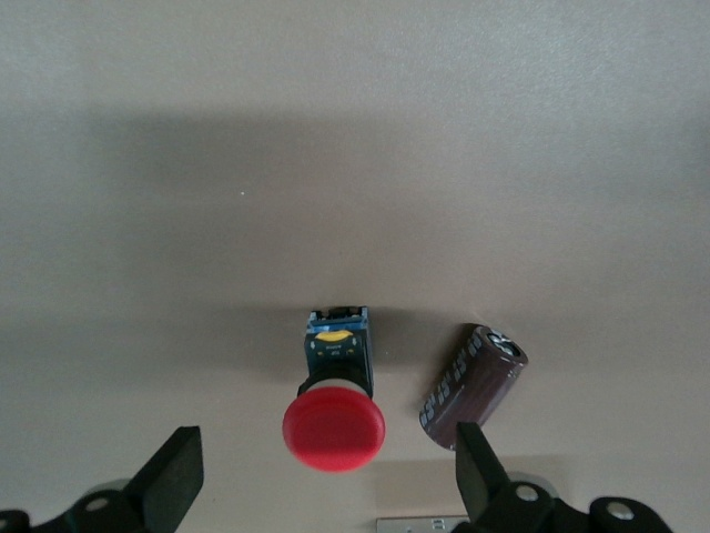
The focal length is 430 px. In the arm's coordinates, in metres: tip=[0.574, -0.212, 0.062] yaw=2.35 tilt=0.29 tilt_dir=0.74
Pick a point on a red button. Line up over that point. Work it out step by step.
Red button: pixel (334, 424)
Spot straight below the gripper: (331, 434)
Gap right in the picture ~ 0.001 m
Gap up in the picture ~ 0.008 m
Picture right, in the arm's axes = (cos(yaw), sin(yaw)) = (cos(2.35), sin(2.35)) = (-0.703, 0.711)
Picture up, in the arm's axes = (-sin(yaw), cos(yaw)) = (-0.711, -0.703)
Move = gap right * picture right + gap up * picture up = 0.001 * (-0.703, 0.711) + 0.008 * (-0.711, -0.703) = (-0.006, -0.005) m
Target = tip + move = (0.574, -0.212) + (-0.006, -0.005) = (0.568, -0.217) m
Length of the move = sqrt((-0.006)**2 + (-0.005)**2) = 0.008 m
Lined up to begin with (within 0.02 m)? 0.008 < 0.02, so yes
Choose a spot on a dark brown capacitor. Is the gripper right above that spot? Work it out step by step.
Dark brown capacitor: pixel (489, 361)
Spot straight below the gripper: (331, 434)
Gap right in the picture ~ 0.073 m
Gap up in the picture ~ 0.001 m
Picture right, in the arm's axes = (cos(yaw), sin(yaw)) = (cos(2.35), sin(2.35)) = (-0.703, 0.711)
Picture up, in the arm's axes = (-sin(yaw), cos(yaw)) = (-0.711, -0.703)
Move = gap right * picture right + gap up * picture up = 0.073 * (-0.703, 0.711) + 0.001 * (-0.711, -0.703) = (-0.052, 0.051) m
Target = tip + move = (0.574, -0.212) + (-0.052, 0.051) = (0.522, -0.161) m
Length of the move = sqrt((-0.052)**2 + 0.051**2) = 0.073 m
Lined up (within 0.02 m)? 0.073 >= 0.02, so no
